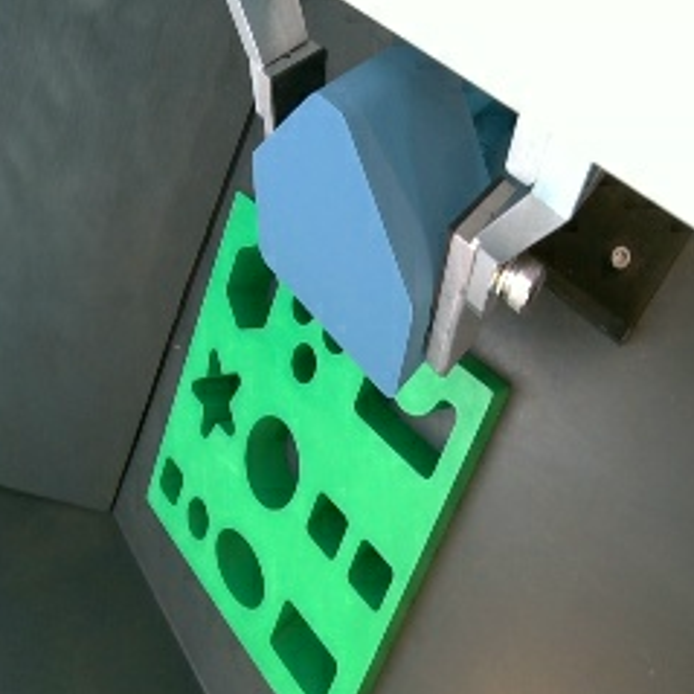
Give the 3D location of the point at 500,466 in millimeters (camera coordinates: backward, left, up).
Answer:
(-303, -102, -59)

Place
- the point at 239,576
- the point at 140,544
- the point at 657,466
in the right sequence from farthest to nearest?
the point at 140,544
the point at 239,576
the point at 657,466

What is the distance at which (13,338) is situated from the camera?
1.422 ft

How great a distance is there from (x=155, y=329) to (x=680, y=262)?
43.4cm

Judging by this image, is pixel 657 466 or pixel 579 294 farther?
pixel 657 466

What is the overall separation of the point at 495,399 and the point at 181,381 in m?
0.261

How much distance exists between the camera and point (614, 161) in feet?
0.218

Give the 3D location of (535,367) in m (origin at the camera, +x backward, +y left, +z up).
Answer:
(-0.293, -0.121, -0.010)

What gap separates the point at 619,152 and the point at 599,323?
17.7 cm

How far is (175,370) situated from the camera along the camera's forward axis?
1.535 ft

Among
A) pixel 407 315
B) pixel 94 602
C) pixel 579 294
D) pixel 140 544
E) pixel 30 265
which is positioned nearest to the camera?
pixel 407 315

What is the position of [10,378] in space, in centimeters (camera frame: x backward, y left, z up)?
(-44.6, 33.9, -2.4)

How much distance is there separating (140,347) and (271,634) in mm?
257

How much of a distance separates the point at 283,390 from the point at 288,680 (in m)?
0.159

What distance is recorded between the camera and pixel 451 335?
12.6cm

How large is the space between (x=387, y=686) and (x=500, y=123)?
30.9cm

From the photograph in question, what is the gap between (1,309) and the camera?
1.386 ft

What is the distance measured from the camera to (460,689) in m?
0.314

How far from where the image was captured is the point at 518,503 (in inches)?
11.68

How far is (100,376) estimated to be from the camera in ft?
1.522

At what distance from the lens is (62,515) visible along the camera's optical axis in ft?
1.624

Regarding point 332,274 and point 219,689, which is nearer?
point 332,274

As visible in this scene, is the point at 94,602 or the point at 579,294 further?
the point at 94,602
